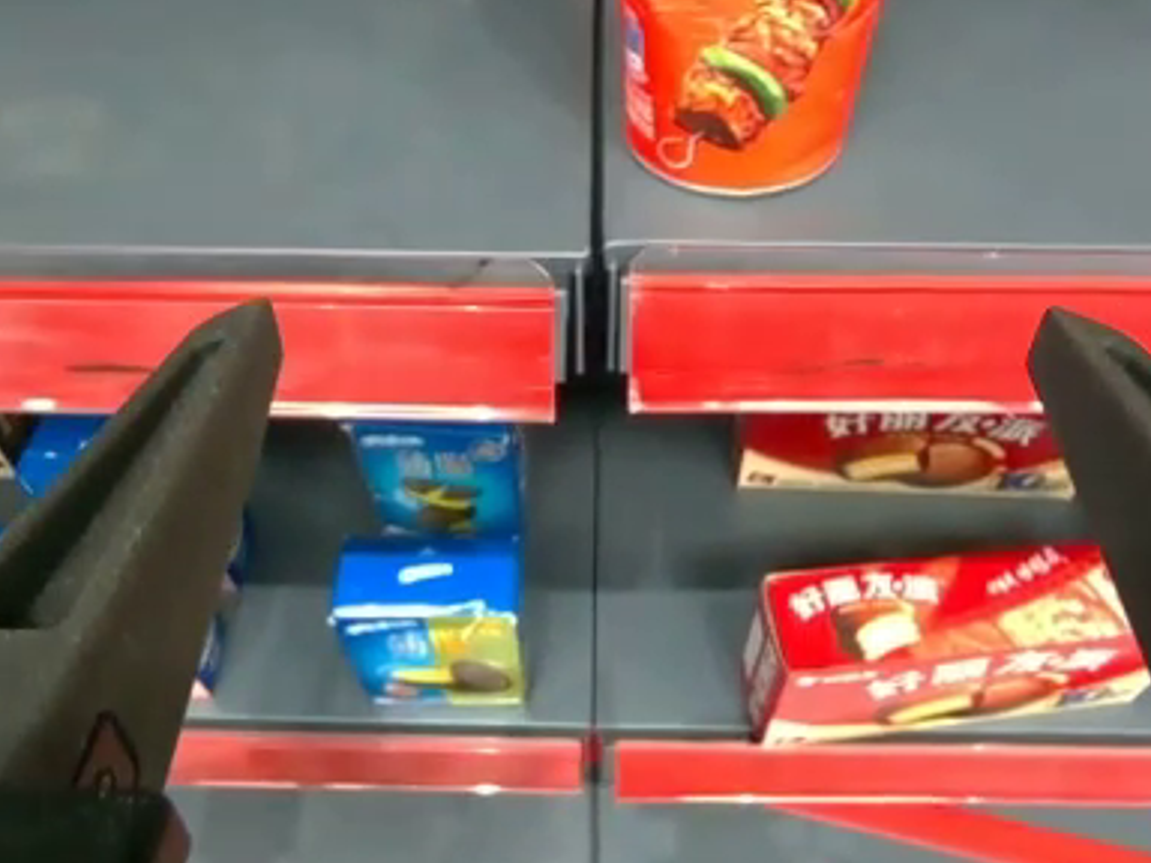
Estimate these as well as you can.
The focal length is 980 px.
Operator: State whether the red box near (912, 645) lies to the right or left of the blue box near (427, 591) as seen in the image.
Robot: right
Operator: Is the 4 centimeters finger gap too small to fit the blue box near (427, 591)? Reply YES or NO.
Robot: YES
